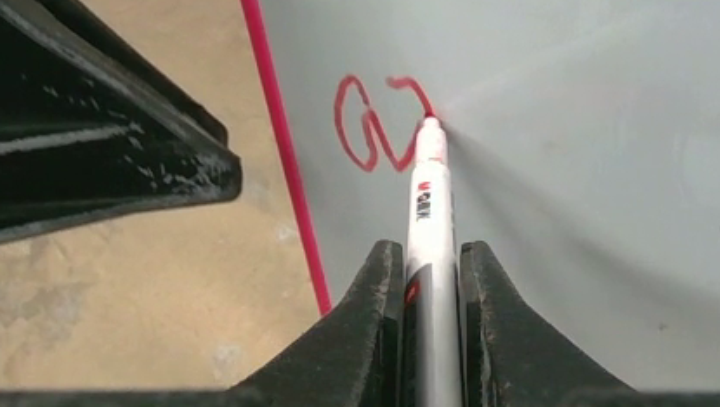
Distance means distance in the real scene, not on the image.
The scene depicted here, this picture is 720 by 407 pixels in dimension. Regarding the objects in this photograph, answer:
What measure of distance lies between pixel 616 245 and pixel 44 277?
348 millimetres

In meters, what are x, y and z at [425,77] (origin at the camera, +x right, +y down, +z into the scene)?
(0.018, -0.034, 0.199)

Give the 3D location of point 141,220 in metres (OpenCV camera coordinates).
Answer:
(-0.120, 0.009, 0.435)

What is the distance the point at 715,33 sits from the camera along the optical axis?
0.146m

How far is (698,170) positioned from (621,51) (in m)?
0.033

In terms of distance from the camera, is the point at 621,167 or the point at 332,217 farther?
the point at 332,217

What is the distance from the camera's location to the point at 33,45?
7.17 inches

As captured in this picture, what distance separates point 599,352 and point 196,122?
134 millimetres

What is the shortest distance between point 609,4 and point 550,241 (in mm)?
74

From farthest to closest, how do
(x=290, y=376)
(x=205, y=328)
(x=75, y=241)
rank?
(x=75, y=241)
(x=205, y=328)
(x=290, y=376)

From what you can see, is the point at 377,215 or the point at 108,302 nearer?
the point at 377,215

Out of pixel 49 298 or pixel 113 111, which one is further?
pixel 49 298

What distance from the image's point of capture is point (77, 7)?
0.211 m

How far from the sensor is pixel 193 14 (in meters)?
0.504

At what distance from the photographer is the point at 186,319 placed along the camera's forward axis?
390 mm

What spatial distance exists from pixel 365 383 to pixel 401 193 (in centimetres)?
14.9

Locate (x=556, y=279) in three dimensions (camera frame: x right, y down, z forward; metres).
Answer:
(0.057, 0.022, 0.214)

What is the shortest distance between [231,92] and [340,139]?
23.6 cm

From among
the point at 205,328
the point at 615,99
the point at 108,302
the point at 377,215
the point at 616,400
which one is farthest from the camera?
the point at 108,302

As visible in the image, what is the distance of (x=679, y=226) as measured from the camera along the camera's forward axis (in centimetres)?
17.8

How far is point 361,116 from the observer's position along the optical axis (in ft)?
0.732

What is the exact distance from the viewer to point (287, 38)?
0.222 metres

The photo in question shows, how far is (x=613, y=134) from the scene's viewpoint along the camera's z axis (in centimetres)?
17.4
